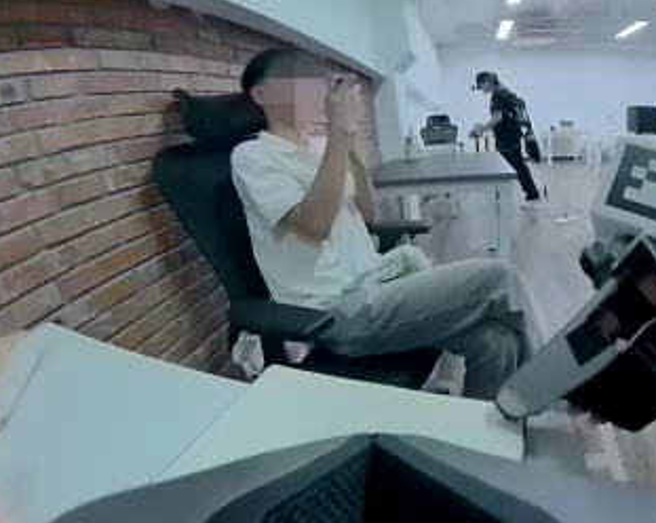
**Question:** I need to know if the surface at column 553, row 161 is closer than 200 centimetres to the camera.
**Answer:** no

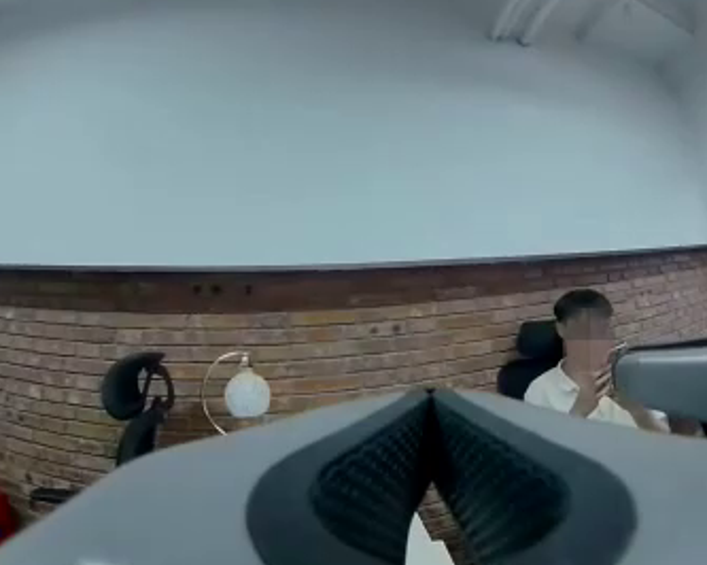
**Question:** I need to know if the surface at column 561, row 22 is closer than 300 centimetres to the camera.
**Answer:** yes

